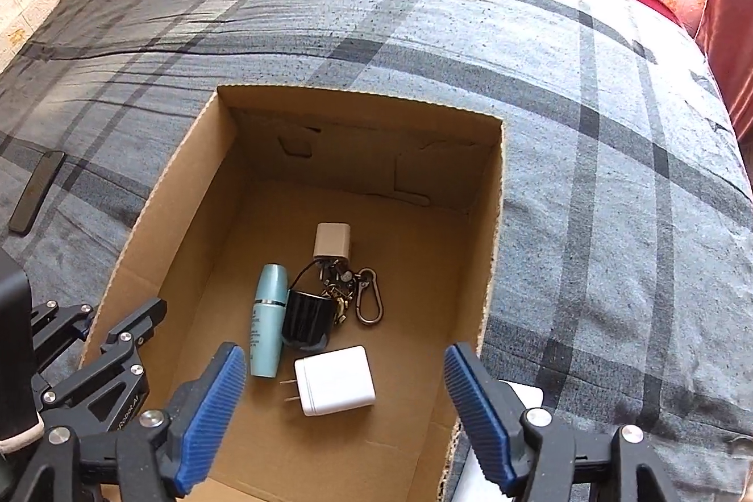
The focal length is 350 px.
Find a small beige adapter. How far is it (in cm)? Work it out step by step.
Position in the image: (332, 241)
Opposite edges: (315, 240), (349, 241)
Apparent size = sqrt((349 - 315)^2 + (241 - 240)^2) = 34 px
Physical size ≈ 2.7 cm
Distance = focal length * physical size / apparent size = 350 * 2.7 / 34 = 27.8 cm
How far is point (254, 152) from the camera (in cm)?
29.8
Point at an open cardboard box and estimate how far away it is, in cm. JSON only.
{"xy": [490, 225], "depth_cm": 18.2}
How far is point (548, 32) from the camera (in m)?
0.394
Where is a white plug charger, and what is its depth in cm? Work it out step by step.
Position in the image: (337, 380)
Opposite edges: (327, 352), (341, 411)
Apparent size = sqrt((341 - 327)^2 + (411 - 352)^2) = 61 px
Physical size ≈ 4.1 cm
Distance = focal length * physical size / apparent size = 350 * 4.1 / 61 = 23.5 cm
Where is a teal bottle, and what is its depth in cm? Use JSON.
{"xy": [267, 319], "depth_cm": 25.1}
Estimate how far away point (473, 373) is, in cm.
9.1
